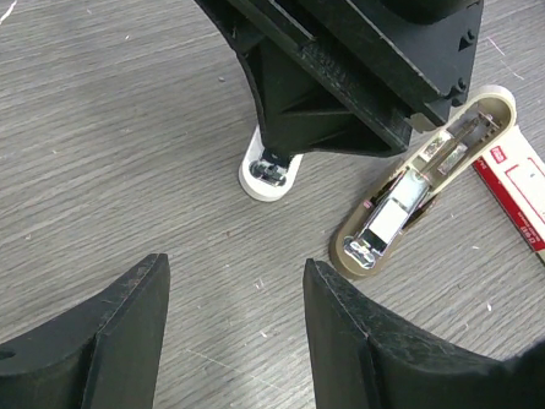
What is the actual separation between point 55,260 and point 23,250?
0.045 ft

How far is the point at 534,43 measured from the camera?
0.360 m

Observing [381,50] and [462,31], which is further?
[462,31]

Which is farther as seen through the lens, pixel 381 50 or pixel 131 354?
pixel 381 50

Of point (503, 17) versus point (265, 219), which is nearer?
point (265, 219)

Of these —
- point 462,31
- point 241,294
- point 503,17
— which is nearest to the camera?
point 462,31

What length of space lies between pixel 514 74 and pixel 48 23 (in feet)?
0.982

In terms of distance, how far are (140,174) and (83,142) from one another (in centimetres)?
3.1

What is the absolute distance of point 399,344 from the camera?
0.267 feet

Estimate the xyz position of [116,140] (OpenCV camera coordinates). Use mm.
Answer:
(-76, -31, 229)

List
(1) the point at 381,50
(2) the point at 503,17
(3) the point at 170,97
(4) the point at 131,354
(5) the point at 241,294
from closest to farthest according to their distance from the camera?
(4) the point at 131,354 < (1) the point at 381,50 < (5) the point at 241,294 < (3) the point at 170,97 < (2) the point at 503,17

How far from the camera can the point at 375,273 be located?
0.244 meters

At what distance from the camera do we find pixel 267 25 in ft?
0.429

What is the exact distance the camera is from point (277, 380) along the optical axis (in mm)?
210

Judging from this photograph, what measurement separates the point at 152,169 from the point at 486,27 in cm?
26.6

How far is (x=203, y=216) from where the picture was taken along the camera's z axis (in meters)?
0.228

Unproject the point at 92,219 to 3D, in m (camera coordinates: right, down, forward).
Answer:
(-0.081, 0.007, 0.210)

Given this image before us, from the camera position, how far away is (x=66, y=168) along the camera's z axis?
215 mm

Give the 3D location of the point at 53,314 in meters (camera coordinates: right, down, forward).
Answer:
(-0.090, 0.045, 0.191)

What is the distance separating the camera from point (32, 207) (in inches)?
8.03

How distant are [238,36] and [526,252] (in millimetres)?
221

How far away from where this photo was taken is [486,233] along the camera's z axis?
279 millimetres
